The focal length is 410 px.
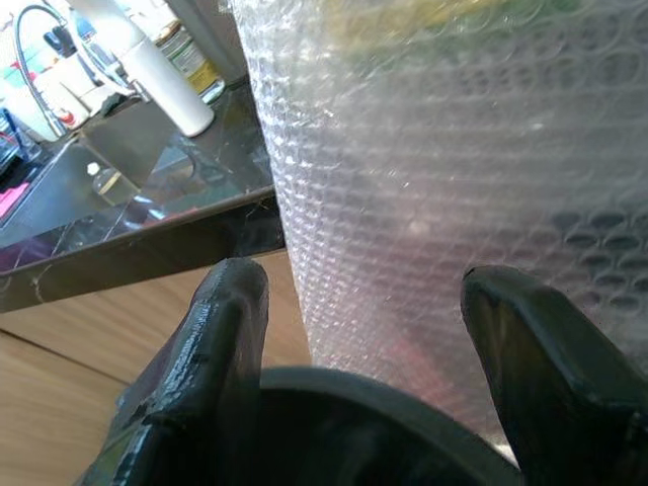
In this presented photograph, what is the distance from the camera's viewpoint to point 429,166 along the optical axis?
124 millimetres

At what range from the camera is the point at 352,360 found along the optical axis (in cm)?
22.9

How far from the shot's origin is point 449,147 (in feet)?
0.383

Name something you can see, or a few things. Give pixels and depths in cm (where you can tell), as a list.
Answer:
- tap [18, 46]
- dark countertop [101, 229]: 59.4 cm

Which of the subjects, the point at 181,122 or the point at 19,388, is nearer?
the point at 181,122

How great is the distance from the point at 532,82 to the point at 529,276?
1.79 inches

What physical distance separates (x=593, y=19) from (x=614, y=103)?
0.062 ft

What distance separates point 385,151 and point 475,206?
3.2 centimetres

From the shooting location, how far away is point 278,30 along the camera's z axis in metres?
0.123

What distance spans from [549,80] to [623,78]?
0.046 ft

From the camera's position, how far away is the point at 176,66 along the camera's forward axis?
59.8cm

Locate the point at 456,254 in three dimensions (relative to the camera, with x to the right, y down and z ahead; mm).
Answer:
(43, 4, 139)

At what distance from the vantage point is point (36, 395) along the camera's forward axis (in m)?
0.903

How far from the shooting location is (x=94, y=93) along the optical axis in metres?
0.928

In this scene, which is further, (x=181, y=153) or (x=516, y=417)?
(x=181, y=153)

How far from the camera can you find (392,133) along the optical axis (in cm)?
12.5

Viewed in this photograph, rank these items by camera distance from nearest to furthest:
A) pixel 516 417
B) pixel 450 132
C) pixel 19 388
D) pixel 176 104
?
pixel 516 417
pixel 450 132
pixel 176 104
pixel 19 388

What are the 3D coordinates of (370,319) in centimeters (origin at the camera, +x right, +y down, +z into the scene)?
(2.1, 3.8, 20.0)
